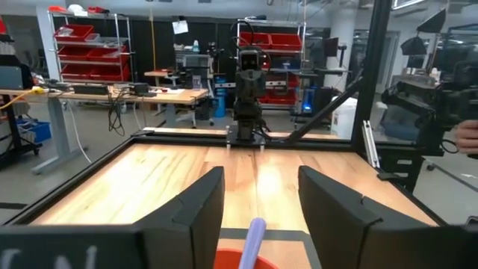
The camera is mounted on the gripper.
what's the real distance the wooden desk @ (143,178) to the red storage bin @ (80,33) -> Roughly 5383 mm.
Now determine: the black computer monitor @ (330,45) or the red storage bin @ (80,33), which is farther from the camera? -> The red storage bin.
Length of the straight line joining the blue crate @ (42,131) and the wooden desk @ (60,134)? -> Roughly 694 mm.
